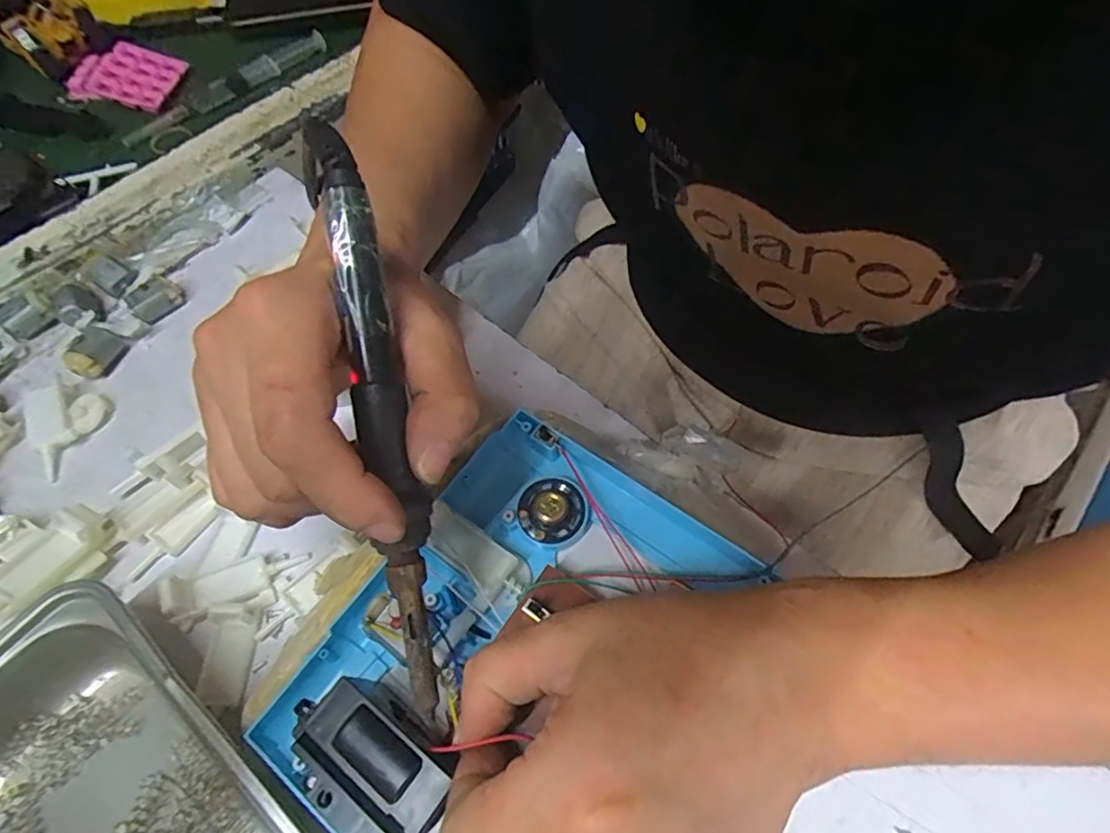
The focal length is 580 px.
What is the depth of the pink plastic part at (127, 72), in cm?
45.3
